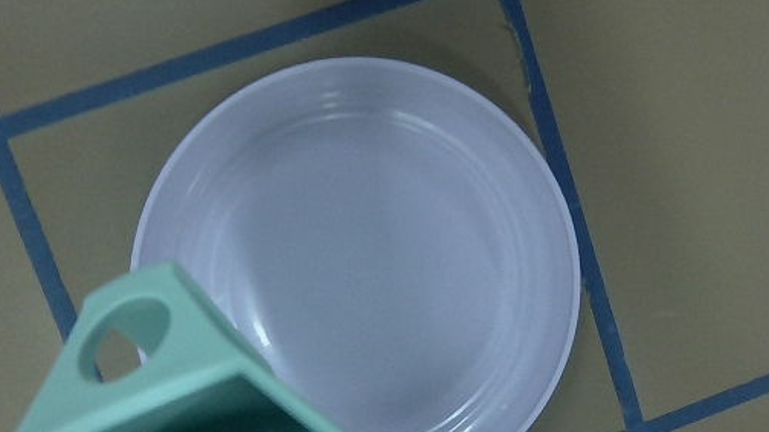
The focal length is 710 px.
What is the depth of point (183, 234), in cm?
31.1
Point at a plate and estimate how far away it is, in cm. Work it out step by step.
Position in the image: (357, 206)
Edge pixels: (214, 109), (559, 374)
Size in pixels = √((559 - 214)² + (374 - 109)²) = 435 px
Physical size ≈ 19.3 cm
Distance = focal length · physical size / size in pixels = 710 · 19.3 / 435 = 31.5 cm
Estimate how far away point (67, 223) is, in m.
0.32
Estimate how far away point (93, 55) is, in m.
0.31
